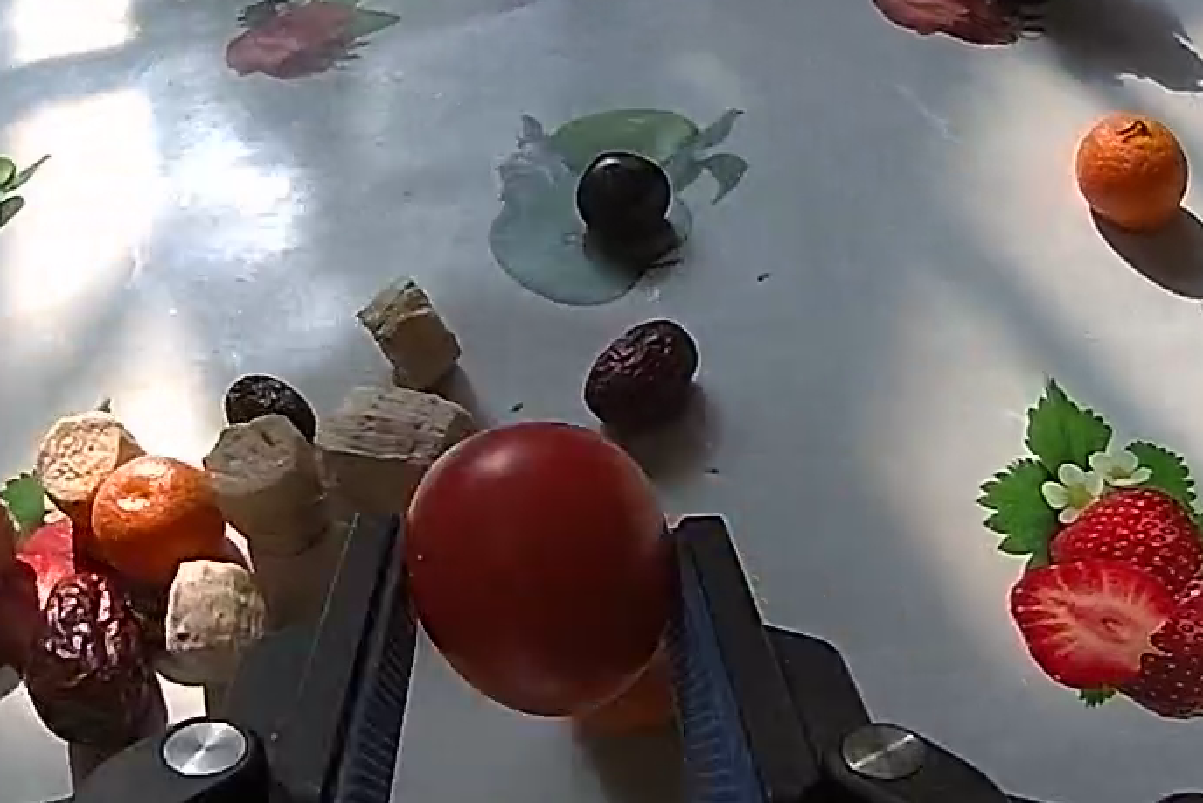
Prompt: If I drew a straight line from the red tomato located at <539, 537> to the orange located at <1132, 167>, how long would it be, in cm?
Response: Roughly 24.3cm in a straight line.

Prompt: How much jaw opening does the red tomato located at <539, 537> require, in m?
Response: Maybe 0.028m.

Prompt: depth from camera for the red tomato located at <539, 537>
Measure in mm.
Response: 106mm from the camera.

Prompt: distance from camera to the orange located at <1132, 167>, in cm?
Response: Roughly 27.0cm.

